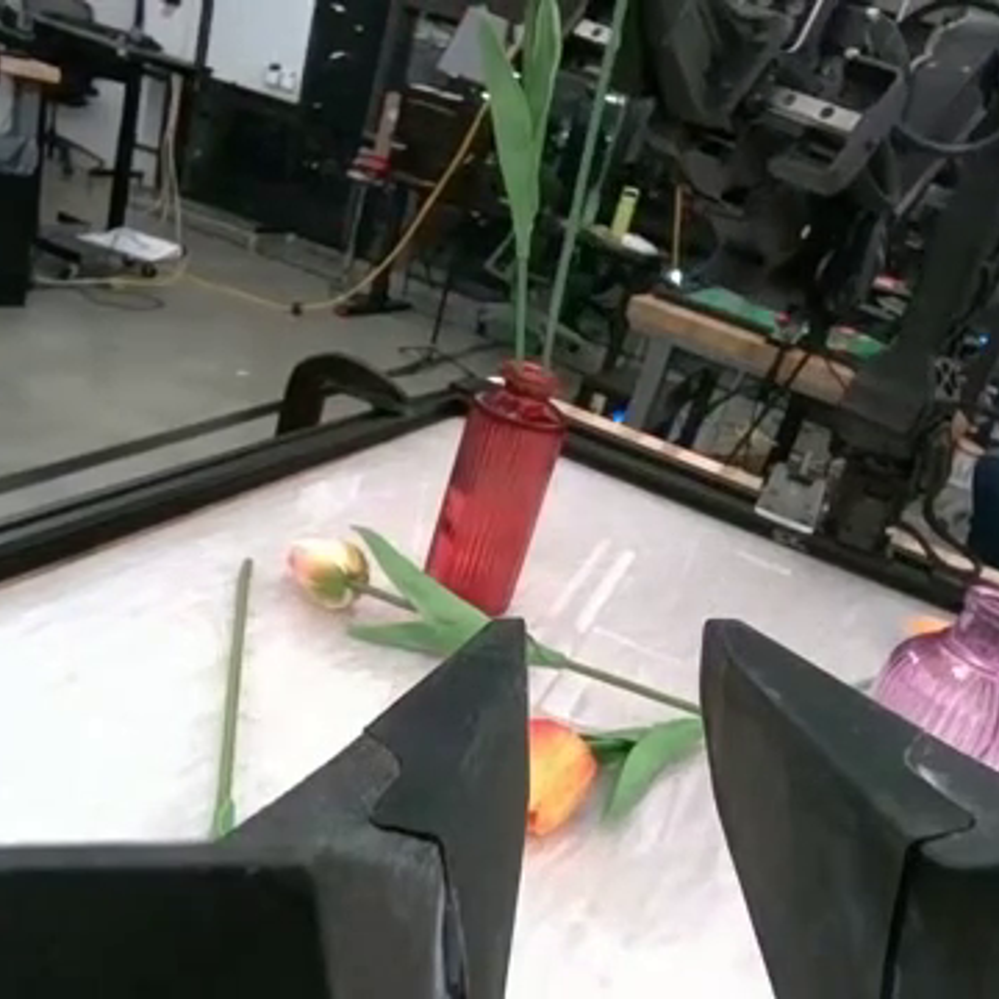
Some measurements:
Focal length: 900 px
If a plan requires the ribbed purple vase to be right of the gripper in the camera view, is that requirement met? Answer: yes
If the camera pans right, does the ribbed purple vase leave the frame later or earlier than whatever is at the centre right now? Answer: later
